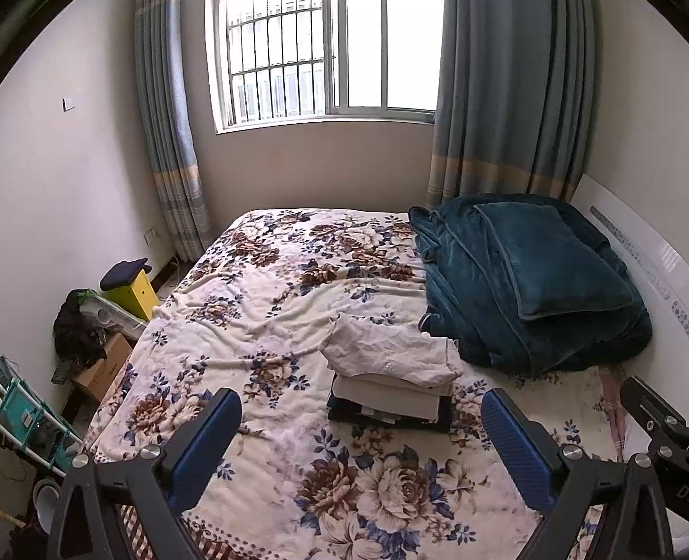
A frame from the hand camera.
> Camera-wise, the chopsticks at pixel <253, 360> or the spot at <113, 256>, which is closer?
I can't see the chopsticks here.
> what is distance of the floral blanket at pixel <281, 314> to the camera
3.1ft
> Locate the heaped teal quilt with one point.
<523, 285>
